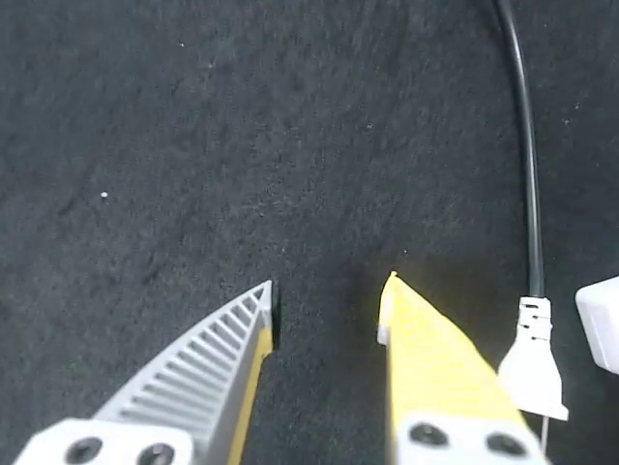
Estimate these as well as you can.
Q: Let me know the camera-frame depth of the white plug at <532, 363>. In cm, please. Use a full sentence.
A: The distance between the lens and the white plug at <532, 363> is 15 centimeters.
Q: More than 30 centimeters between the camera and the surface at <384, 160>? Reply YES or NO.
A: NO
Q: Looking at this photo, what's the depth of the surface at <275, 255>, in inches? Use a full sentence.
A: The depth of the surface at <275, 255> is 6 inches.
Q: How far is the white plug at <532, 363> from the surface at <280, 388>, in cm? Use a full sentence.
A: The segment joining the white plug at <532, 363> and the surface at <280, 388> has a length of 9 centimeters.
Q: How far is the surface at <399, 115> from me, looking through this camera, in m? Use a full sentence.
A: From the viewpoint of this photo, the surface at <399, 115> is 0.16 meters away.
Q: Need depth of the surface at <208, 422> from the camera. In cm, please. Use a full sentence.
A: Seen from the camera, the surface at <208, 422> lies at a depth of 8 centimeters.
